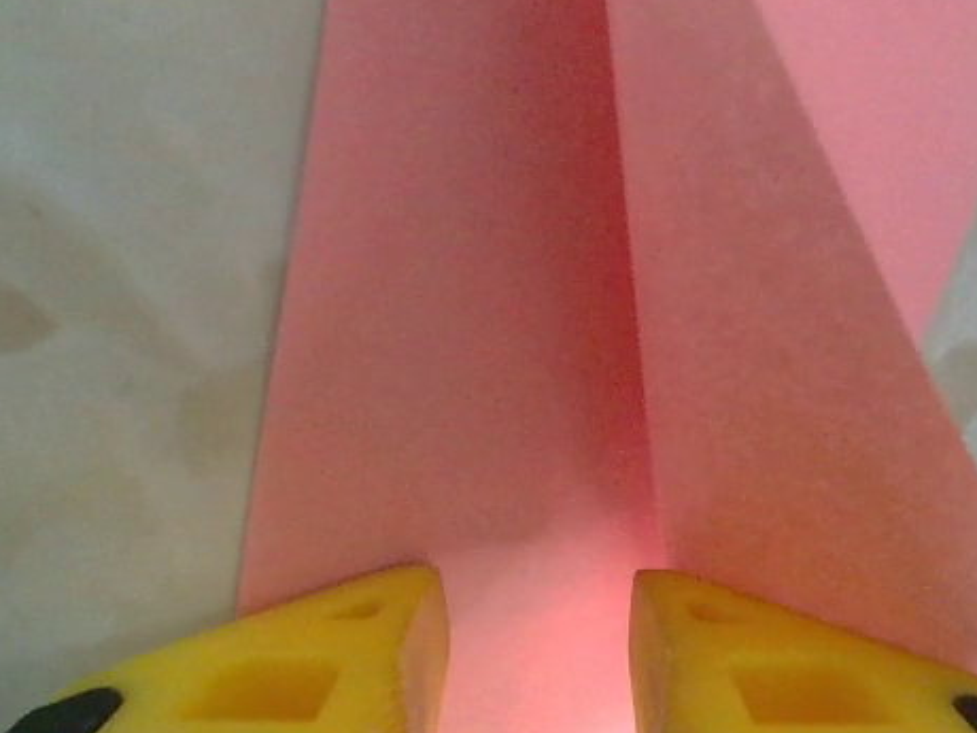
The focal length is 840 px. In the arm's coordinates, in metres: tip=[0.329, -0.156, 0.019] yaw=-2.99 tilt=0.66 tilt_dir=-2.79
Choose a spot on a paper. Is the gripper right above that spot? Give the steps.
Paper: at (812, 75)
Going straight down, the gripper lands at: (508, 586)
Error right in the image ≈ 0.045 m
Error up in the image ≈ 0.056 m
Image right, in the arm's axes = (cos(yaw), sin(yaw)) = (cos(-2.99), sin(-2.99)) = (-0.989, -0.151)
Image up, in the arm's axes = (-sin(yaw), cos(yaw)) = (0.151, -0.989)
Move = error right × image right + error up × image up = 0.045 × (-0.989, -0.151) + 0.056 × (0.151, -0.989) = (-0.036, -0.062) m
New position = tip + move = (0.329, -0.156) + (-0.036, -0.062) = (0.293, -0.218) m
Length of the move = √((-0.036)² + (-0.062)²) = 0.072 m
Lined up (within 0.02 m)? 0.072 ≥ 0.02, so no
